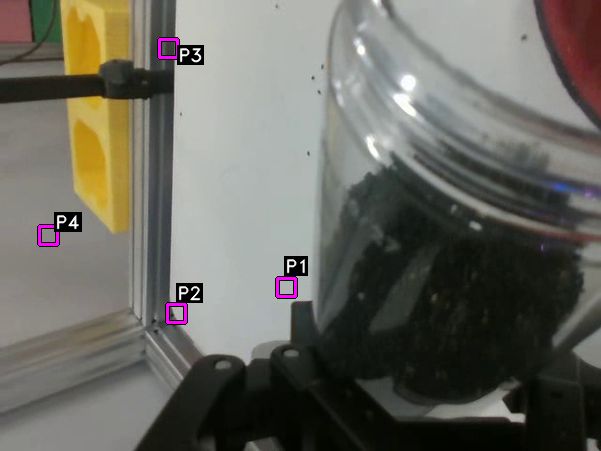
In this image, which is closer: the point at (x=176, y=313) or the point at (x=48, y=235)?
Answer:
point at (x=176, y=313)
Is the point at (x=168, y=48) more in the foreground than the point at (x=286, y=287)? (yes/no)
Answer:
No.
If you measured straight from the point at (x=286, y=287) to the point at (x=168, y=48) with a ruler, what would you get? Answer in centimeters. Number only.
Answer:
33.7
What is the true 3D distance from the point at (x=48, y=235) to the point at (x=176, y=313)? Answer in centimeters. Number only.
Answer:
50.9
